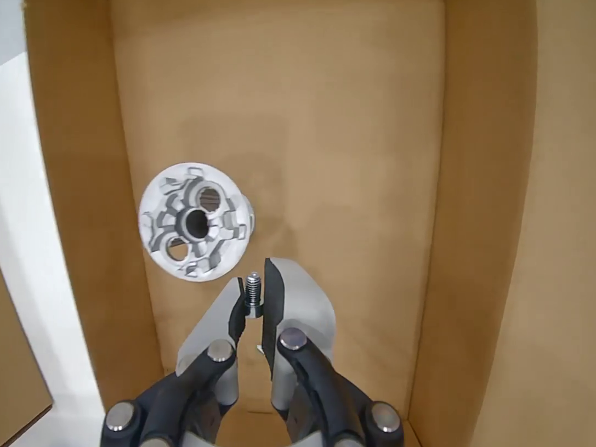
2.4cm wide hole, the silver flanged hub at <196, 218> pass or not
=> No.
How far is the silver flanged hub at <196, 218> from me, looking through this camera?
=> 13cm.
